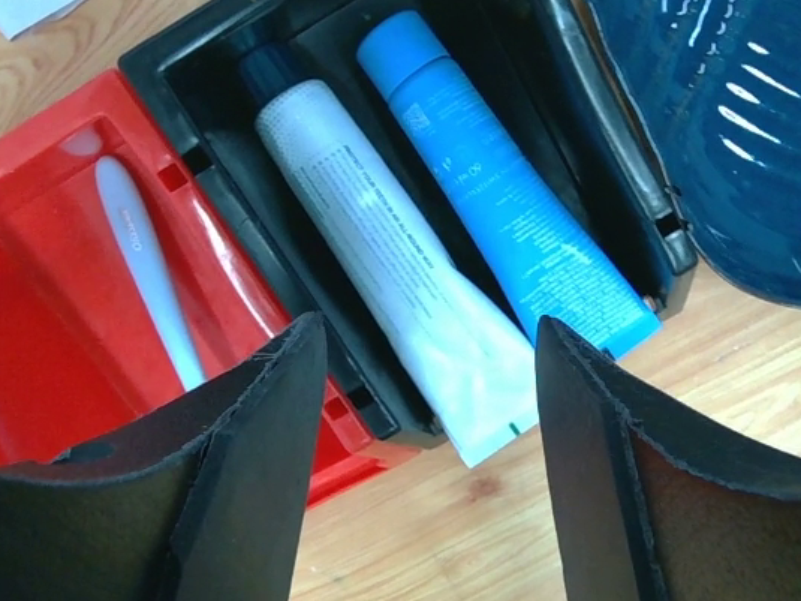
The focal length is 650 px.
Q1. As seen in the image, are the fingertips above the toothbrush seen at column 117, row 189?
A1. Nope

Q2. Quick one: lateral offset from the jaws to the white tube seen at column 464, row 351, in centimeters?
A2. 1.2 right

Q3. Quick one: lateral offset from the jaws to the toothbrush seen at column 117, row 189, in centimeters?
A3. 12.4 left

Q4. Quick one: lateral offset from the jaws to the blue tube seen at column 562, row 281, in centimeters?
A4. 4.7 right

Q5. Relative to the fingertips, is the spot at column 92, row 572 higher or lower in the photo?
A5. Lower

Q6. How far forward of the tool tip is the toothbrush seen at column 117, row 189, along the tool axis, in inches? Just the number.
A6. 3.8

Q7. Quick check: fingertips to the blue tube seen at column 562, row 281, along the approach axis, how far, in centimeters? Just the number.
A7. 5.9

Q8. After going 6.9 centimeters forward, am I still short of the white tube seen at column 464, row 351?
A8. Nope

